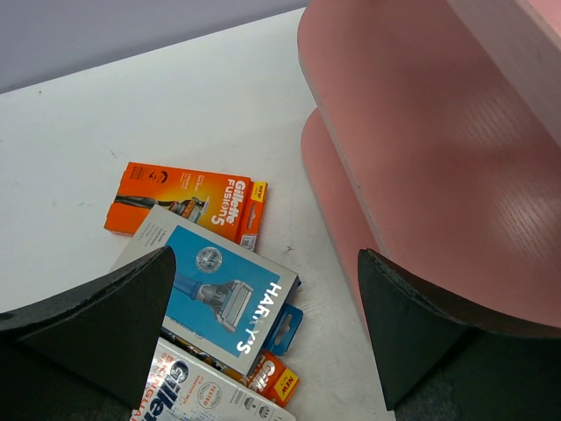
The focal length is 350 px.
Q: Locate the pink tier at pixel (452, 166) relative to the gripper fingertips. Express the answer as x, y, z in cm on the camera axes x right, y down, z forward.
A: 12.8, -5.1, 9.3
